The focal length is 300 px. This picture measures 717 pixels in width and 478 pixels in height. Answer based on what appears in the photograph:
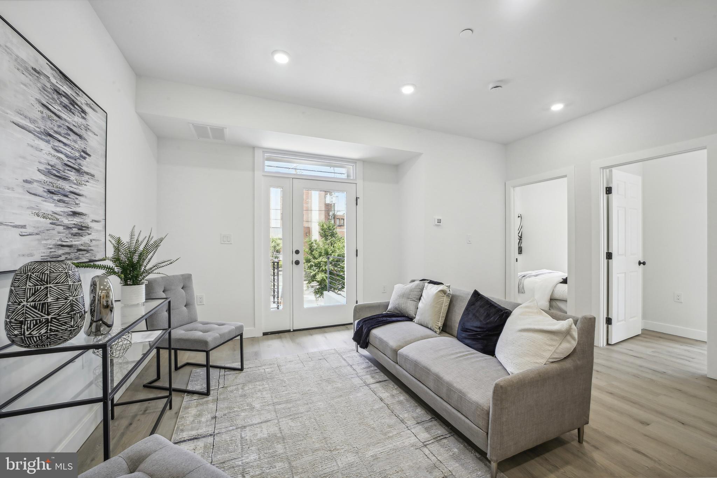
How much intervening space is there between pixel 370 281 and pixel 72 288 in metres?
3.44

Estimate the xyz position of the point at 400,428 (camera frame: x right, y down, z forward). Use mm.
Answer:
(259, 1163, 1844)

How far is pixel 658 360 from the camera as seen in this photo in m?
2.94

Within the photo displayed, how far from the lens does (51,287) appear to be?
1113mm

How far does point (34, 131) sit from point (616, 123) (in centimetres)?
467

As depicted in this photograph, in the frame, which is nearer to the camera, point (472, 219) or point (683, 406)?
point (683, 406)

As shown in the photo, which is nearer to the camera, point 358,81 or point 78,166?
point 78,166

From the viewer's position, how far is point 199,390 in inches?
89.7

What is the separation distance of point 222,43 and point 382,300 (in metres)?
3.54

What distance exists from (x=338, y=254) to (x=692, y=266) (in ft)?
14.5

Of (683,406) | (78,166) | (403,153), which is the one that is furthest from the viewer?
(403,153)

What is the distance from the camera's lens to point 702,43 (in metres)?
2.24

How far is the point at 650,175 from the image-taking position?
4.01 metres

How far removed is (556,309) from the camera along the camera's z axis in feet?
13.0

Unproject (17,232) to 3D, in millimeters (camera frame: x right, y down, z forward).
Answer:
(-1445, -28, 1272)

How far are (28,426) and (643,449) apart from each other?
3075 millimetres

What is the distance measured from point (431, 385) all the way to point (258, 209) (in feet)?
9.10

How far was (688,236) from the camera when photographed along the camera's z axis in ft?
12.2

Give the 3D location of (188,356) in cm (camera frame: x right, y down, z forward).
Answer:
(-169, 117, 299)

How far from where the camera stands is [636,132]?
9.98ft

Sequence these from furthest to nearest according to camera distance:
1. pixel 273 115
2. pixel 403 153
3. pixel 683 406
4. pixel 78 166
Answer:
1. pixel 403 153
2. pixel 273 115
3. pixel 683 406
4. pixel 78 166

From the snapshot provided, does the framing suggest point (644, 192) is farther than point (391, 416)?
Yes

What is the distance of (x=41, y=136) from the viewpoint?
4.61 ft
